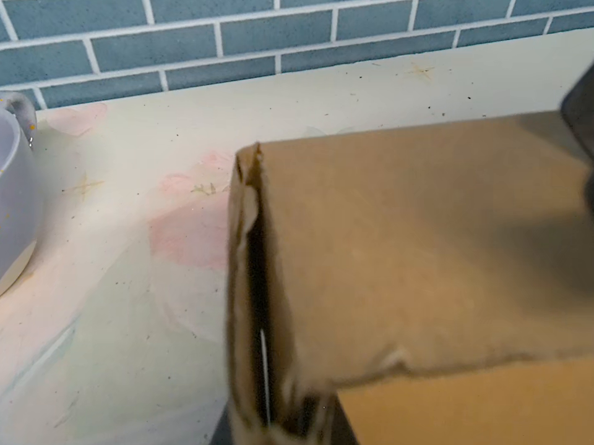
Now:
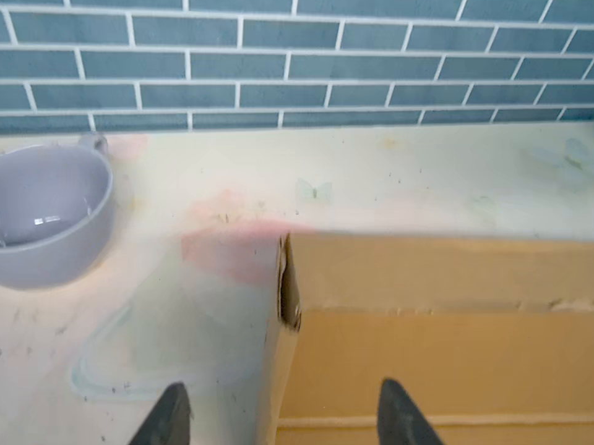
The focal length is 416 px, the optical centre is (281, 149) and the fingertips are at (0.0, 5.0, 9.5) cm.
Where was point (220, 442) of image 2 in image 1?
out of view
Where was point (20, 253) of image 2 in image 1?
out of view
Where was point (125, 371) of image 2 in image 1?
[57, 438]
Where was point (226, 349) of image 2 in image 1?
[216, 382]
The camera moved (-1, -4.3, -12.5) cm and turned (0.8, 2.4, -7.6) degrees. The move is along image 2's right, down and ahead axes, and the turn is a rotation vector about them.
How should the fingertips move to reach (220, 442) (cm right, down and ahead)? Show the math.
Same point in image 1: out of view, so can't triangulate
Estimated depth ≈ 27.0 cm
Right of the camera ≈ -3.9 cm
Down from the camera ≈ 17.7 cm
Offset = (right, down, depth) - fingertips = (-3.9, 17.7, 27.0) - (0.0, 5.0, 9.5) = (-3.9, 12.7, 17.5) cm
Between the fingers? no
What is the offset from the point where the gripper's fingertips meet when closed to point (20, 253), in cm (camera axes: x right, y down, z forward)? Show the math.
Same point in image 1: out of view, so can't triangulate
Estimated depth ≈ 29.2 cm
Right of the camera ≈ -18.3 cm
Down from the camera ≈ 6.8 cm
Offset = (right, down, depth) - fingertips = (-18.3, 6.8, 29.2) - (0.0, 5.0, 9.5) = (-18.3, 1.8, 19.7) cm
Between the fingers? no
